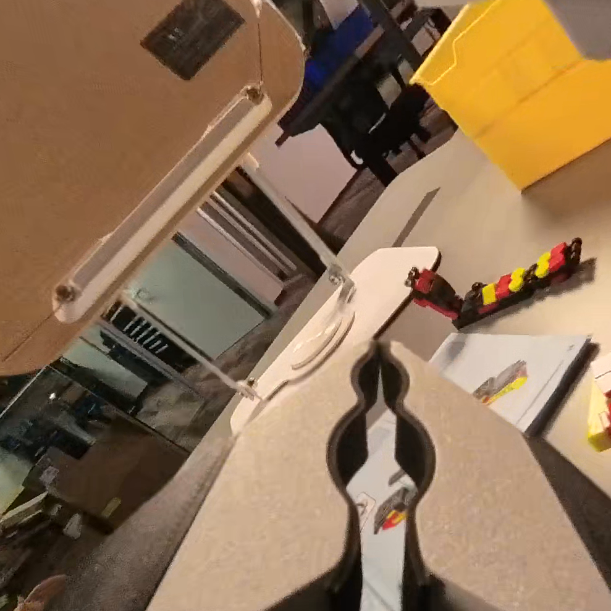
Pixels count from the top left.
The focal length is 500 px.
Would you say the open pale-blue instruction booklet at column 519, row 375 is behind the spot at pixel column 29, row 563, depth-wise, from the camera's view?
No
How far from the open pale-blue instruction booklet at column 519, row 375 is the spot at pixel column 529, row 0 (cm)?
19.9 cm
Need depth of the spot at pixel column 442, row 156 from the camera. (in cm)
60.0 cm
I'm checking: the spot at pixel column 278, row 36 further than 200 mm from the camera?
Yes
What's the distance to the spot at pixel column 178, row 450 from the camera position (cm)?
268.1 cm
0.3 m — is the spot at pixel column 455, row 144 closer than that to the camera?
No
